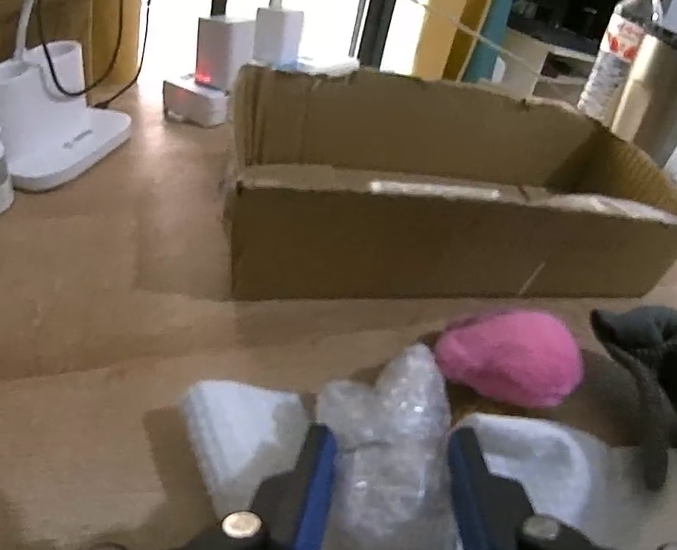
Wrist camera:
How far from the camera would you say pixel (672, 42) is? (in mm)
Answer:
~302 mm
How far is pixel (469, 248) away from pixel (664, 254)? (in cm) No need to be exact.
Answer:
~13 cm
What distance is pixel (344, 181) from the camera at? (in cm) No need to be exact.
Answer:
~28 cm
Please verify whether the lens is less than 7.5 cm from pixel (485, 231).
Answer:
no
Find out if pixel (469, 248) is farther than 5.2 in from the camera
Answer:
yes
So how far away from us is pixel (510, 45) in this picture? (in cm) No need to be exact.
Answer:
~114 cm
